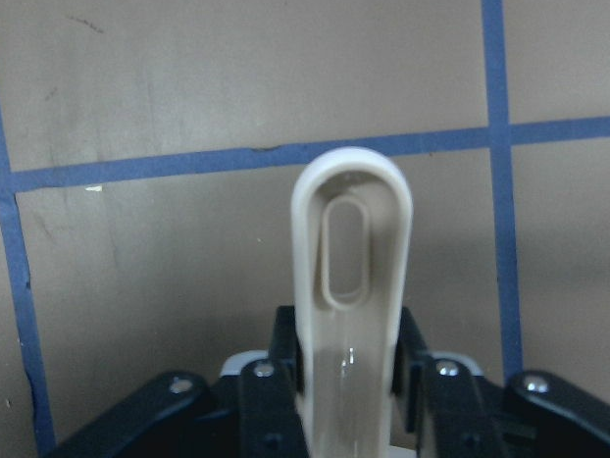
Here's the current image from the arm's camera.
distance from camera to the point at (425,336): 22.1 centimetres
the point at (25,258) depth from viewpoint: 22.5 centimetres
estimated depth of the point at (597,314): 21.8 centimetres
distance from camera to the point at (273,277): 22.3 centimetres
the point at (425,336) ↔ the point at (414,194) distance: 7.0 centimetres
